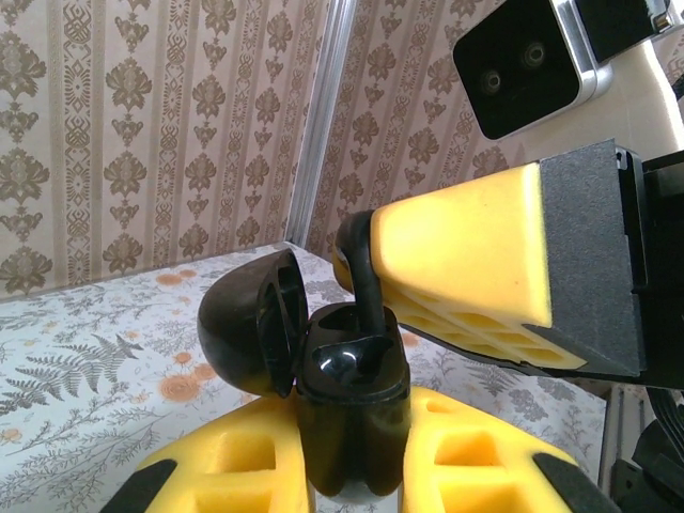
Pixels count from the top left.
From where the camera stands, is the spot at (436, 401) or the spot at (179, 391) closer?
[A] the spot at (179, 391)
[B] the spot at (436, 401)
[B] the spot at (436, 401)
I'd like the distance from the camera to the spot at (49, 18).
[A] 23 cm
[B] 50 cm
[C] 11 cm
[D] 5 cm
[B] 50 cm
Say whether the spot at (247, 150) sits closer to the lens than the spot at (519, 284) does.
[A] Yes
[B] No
[B] No
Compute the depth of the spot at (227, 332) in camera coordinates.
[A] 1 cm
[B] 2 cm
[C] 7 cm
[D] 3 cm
[C] 7 cm
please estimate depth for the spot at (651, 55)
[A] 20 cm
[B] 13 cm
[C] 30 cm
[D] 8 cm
[B] 13 cm
